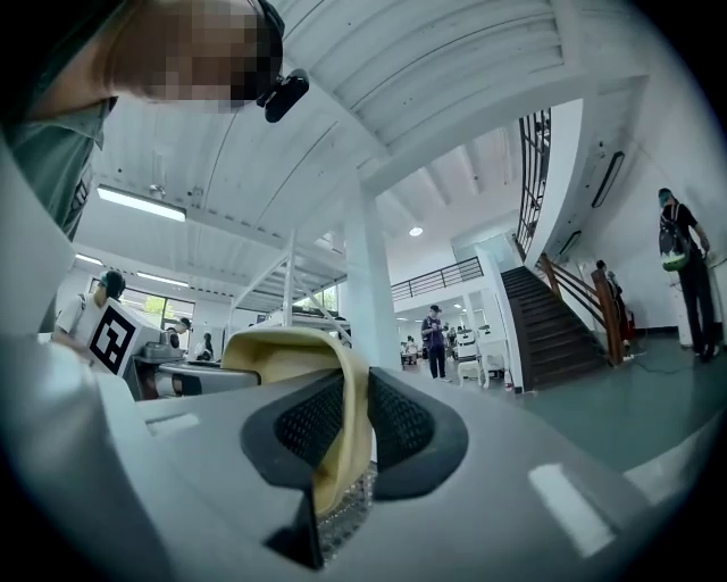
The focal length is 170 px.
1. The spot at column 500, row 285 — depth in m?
I'd say 2.07m.
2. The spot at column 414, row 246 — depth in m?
I'd say 7.40m.
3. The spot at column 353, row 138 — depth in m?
I'd say 1.22m.
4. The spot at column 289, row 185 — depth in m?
I'd say 1.63m.
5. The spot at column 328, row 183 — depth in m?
I'd say 1.68m.
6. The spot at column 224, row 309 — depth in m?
I'd say 4.36m.
